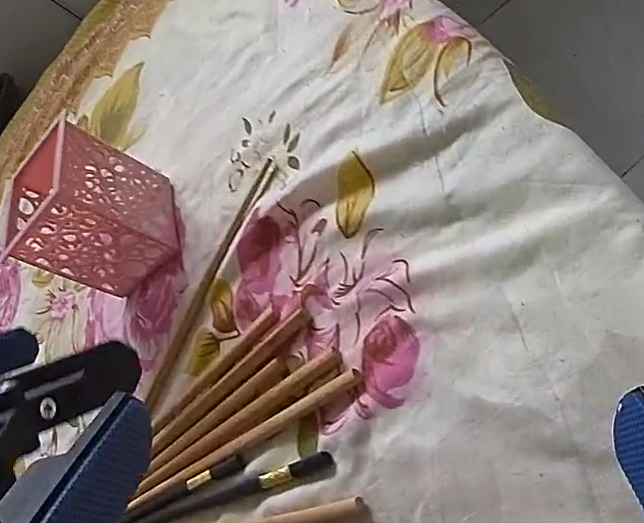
Q1. Assess if the surface at (237, 266) is at a larger distance from the camera than the surface at (571, 488).
A1. Yes.

Q2. Distance from the surface at (164, 305) to the surface at (83, 339) in millimeters?
A2. 107

Q3. Need depth of the surface at (289, 274) from the camera. [millimeters]
A3. 313

